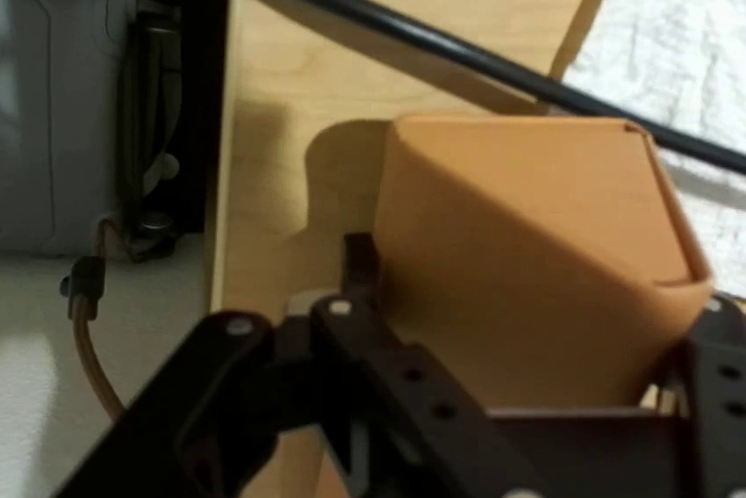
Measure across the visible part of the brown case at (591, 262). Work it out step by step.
Real size ≈ 6.8 cm
Edges: (381, 262), (707, 262)
Size in the image = 707 − 381 = 326 px
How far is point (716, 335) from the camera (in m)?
0.116
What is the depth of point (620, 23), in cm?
16.7
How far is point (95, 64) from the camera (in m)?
0.692
